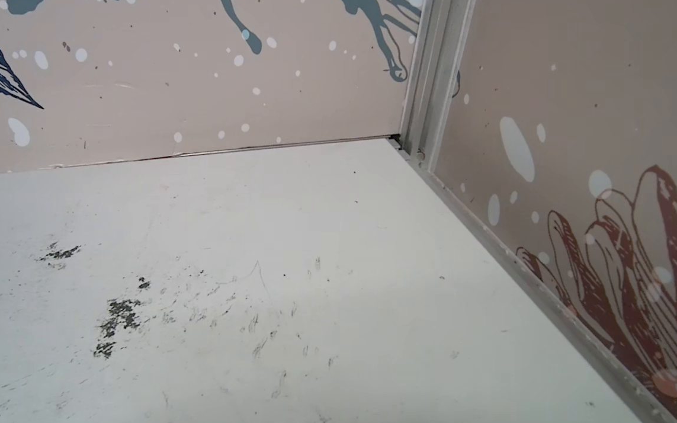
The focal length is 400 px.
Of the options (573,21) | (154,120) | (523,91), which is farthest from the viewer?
(154,120)

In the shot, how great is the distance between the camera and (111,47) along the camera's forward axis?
1.286 ft

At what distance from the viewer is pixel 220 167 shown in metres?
0.411

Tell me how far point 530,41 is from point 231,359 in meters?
0.342

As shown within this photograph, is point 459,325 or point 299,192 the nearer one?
point 459,325

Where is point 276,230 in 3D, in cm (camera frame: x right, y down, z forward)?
(-5.4, 1.6, 33.5)

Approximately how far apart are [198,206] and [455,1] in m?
0.324

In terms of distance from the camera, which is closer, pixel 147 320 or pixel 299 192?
pixel 147 320

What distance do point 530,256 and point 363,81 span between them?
0.254m

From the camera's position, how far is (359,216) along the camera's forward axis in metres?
0.361

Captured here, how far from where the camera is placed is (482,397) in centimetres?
23.0

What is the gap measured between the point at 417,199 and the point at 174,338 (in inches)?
9.84

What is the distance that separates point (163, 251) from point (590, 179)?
32.7 centimetres

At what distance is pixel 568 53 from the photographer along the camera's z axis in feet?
1.121

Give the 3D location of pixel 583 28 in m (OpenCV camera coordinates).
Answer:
(0.171, -0.120, 0.329)

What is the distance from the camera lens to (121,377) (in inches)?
8.18

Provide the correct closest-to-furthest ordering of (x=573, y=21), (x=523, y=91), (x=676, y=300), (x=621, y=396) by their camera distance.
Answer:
(x=621, y=396) → (x=676, y=300) → (x=573, y=21) → (x=523, y=91)

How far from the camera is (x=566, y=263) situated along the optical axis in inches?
14.01

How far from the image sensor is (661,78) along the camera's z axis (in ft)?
0.922

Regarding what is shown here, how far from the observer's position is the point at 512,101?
40.2 cm

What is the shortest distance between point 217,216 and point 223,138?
0.158 metres

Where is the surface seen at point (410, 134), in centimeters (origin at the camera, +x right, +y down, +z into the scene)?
(8.3, -8.5, 52.0)

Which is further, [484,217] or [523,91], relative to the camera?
[484,217]
